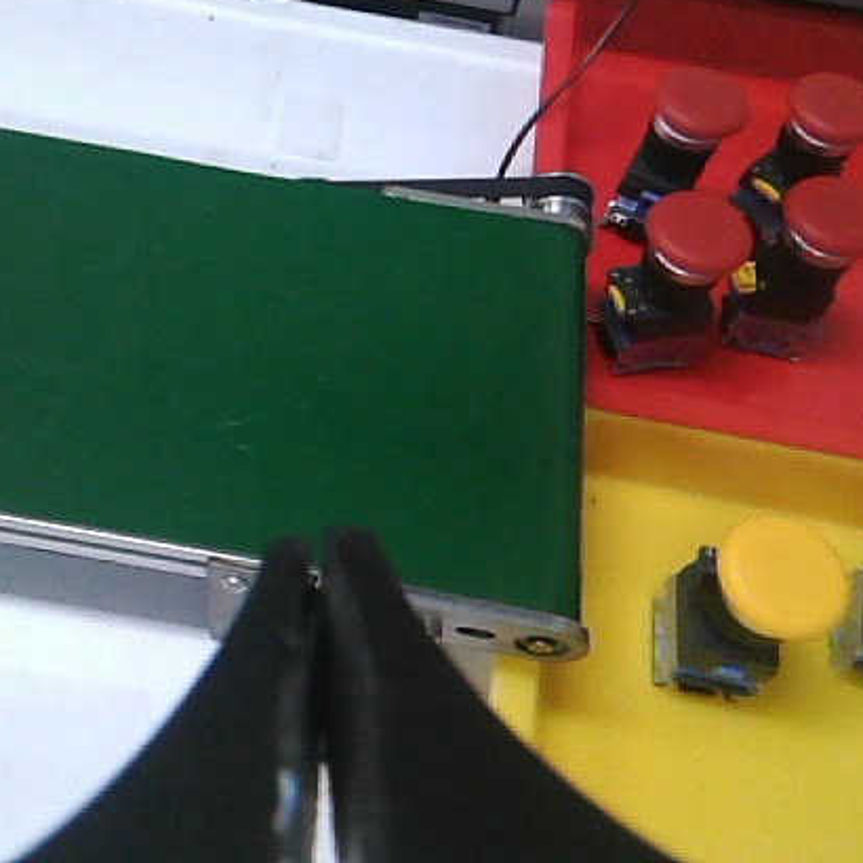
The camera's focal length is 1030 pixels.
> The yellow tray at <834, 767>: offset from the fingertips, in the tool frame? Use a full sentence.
The fingertips will meet the yellow tray at <834, 767> after a gripper-frame move of 16.8 cm right, 18.4 cm down and 17.6 cm forward.
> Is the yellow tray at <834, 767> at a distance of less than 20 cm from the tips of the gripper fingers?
No
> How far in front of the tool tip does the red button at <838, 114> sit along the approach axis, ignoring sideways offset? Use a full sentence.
The approach-axis offset between the TCP and the red button at <838, 114> is 31.8 cm.
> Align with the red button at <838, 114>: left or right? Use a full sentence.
To center on the red button at <838, 114>, the arm must translate right.
